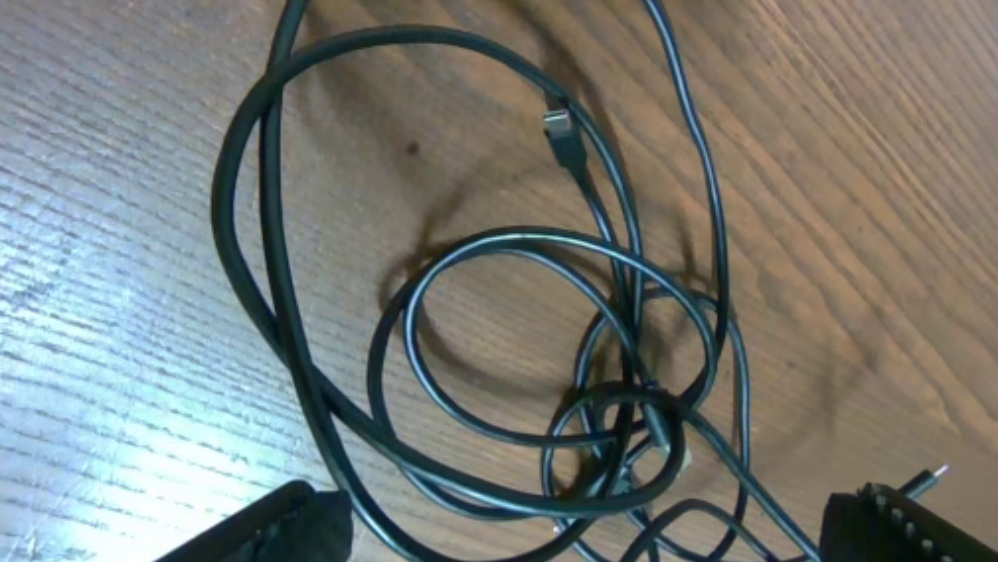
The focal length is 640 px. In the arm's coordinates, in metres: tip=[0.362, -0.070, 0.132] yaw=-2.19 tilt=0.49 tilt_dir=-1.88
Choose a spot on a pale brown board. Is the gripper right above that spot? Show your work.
Pale brown board: at (955, 86)
Where the gripper would land: (399, 282)
Error right in the image ≈ 0.262 m
Error up in the image ≈ 0.064 m
Image right, in the arm's axes = (cos(yaw), sin(yaw)) = (cos(-2.19), sin(-2.19)) = (-0.580, -0.814)
Image up, in the arm's axes = (-sin(yaw), cos(yaw)) = (0.814, -0.580)
Move = error right × image right + error up × image up = 0.262 × (-0.580, -0.814) + 0.064 × (0.814, -0.580) = (-0.100, -0.250) m
Goal = tip + move = (0.362, -0.070) + (-0.100, -0.250) = (0.262, -0.320) m
Distance to move = √((-0.100)² + (-0.250)²) = 0.269 m
Lined up (within 0.02 m)? 0.269 ≥ 0.02, so no
